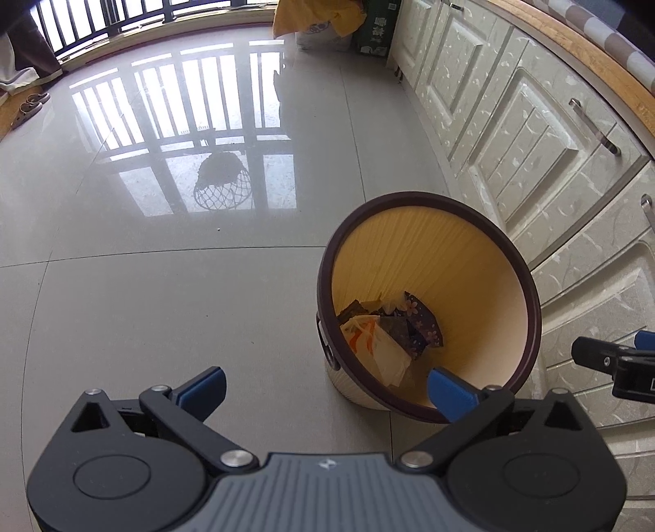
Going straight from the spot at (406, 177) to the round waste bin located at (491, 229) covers 17.3 inches.
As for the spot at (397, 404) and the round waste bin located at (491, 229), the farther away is the round waste bin located at (491, 229).
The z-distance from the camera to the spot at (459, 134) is 22.3 inches.
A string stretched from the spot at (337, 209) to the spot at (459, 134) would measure 13.2 inches.
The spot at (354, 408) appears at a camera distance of 18.8 inches.
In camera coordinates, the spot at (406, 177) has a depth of 27.6 inches.
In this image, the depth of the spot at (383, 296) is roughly 20.6 inches.
